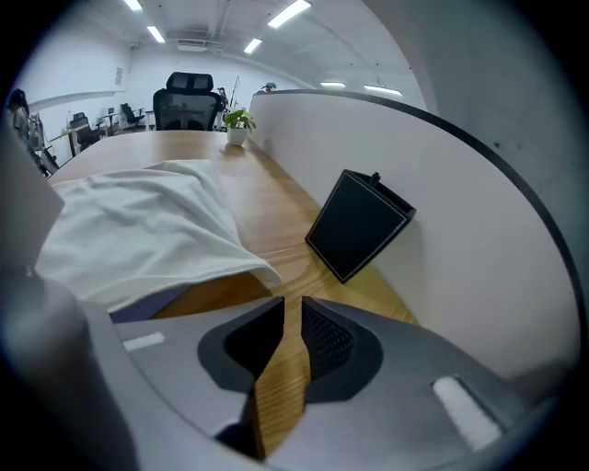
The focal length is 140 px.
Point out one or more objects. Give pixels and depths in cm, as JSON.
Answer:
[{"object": "black box", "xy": [360, 224], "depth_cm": 14.2}, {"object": "small potted plant", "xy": [238, 122], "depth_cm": 42.1}]

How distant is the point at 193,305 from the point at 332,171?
1.051ft

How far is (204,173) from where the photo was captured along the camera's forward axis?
221 mm

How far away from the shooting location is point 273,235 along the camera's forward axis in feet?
0.657

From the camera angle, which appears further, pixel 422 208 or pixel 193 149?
pixel 193 149

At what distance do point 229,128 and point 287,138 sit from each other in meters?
0.250

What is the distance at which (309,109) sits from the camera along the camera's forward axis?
0.296 m

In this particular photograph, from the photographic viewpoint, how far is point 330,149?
272mm

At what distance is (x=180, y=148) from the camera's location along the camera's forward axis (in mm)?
332

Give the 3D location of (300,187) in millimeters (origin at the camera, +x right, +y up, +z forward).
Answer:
(15, 114, 363)

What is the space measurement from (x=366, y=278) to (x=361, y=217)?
0.112 metres

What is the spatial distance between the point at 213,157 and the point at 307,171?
10.74 inches

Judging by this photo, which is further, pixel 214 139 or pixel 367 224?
pixel 214 139

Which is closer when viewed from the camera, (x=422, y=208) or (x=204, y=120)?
(x=422, y=208)

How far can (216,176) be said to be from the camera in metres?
0.271

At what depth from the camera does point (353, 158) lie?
0.766 feet

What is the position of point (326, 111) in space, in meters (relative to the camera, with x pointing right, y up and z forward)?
(0.072, 0.271, 0.259)

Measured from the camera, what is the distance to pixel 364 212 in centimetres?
13.6
